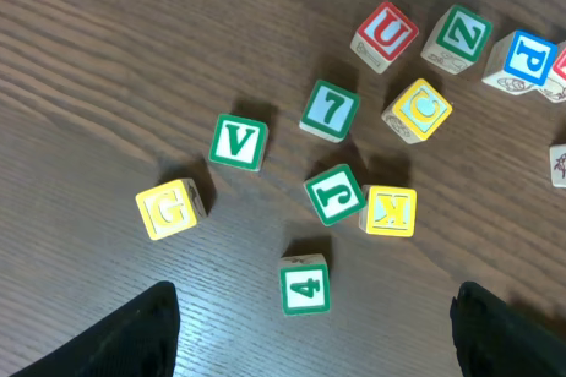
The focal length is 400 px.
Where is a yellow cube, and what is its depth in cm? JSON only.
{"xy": [387, 217], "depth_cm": 24.9}
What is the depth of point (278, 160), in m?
0.277
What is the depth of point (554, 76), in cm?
26.1
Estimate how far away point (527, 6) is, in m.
0.291
